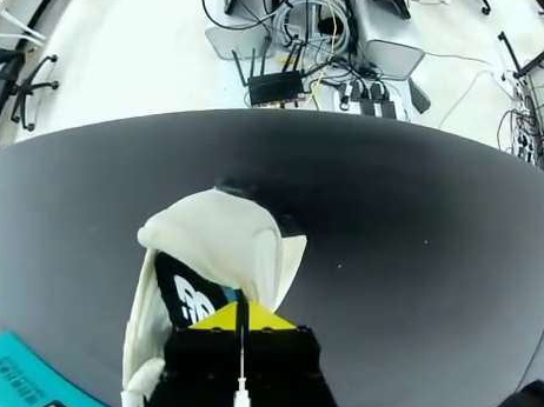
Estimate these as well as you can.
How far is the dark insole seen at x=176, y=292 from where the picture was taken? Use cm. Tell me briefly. Maybe 12.4 cm.
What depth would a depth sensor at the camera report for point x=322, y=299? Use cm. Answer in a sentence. That's 19.3 cm.
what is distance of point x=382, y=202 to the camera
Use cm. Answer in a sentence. The camera is 19.2 cm from point x=382, y=202.
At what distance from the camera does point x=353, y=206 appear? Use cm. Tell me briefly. Close to 19.4 cm.
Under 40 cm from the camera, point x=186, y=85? no
